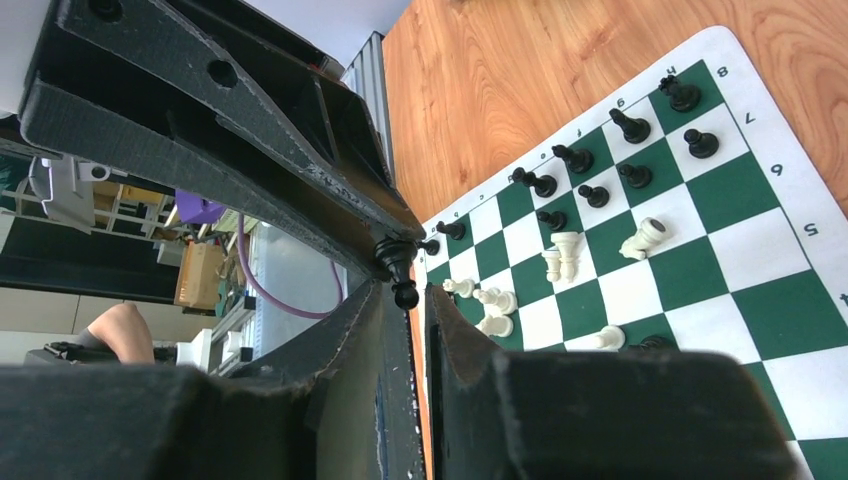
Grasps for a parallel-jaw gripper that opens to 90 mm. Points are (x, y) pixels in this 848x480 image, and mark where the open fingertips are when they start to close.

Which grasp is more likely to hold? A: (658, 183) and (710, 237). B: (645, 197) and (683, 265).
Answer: B

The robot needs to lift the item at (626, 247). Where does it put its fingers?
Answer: [[632, 219], [662, 258]]

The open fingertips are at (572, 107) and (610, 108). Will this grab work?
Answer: No

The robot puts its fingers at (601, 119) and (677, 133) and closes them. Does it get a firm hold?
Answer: Yes

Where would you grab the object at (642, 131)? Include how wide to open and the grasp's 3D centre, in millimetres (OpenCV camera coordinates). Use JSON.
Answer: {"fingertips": [[613, 126], [659, 129]], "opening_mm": 35, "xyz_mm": [149, -76, 295]}

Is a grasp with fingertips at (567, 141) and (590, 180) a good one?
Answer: Yes

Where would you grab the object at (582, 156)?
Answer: [[561, 141], [596, 184]]

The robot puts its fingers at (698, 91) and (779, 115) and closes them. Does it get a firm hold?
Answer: No

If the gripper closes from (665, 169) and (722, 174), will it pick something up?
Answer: No

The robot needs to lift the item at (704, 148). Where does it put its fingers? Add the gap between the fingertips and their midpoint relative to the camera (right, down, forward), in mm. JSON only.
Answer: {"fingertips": [[669, 131], [740, 162]], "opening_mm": 49, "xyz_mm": [172, -56, 259]}

